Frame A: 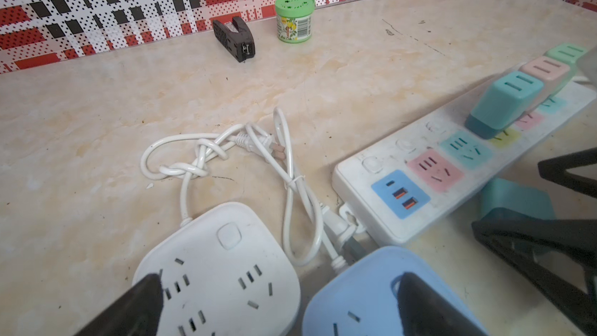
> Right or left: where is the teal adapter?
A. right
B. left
A. right
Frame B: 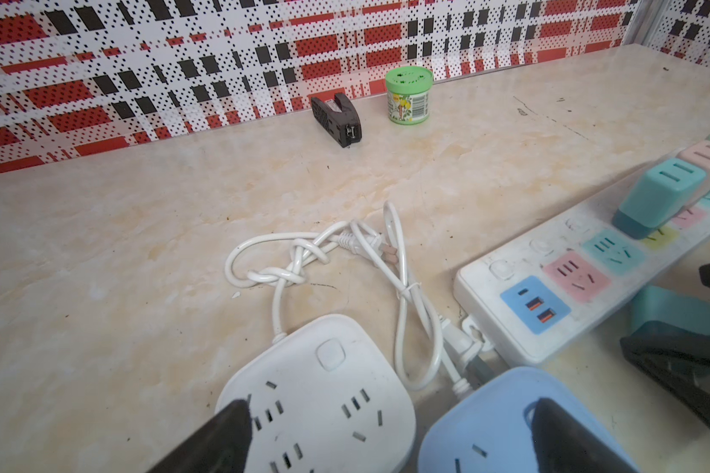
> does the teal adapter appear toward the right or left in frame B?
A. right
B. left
A. right
